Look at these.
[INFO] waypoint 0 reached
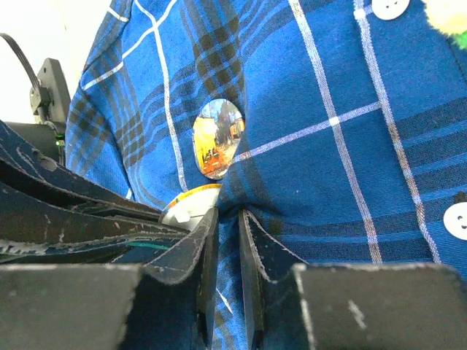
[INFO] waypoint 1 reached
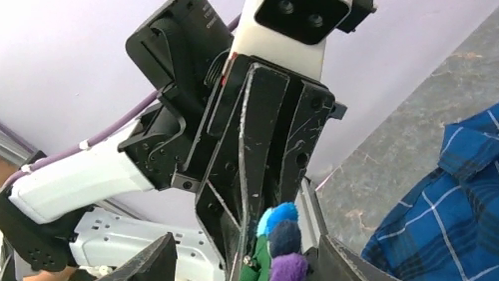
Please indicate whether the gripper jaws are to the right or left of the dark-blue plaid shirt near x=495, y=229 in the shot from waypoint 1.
left
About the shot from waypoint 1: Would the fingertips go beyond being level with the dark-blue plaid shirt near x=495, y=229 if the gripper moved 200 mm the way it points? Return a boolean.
true
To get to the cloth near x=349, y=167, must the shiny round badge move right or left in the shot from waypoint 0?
right
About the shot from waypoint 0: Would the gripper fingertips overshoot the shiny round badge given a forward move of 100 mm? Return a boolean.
true
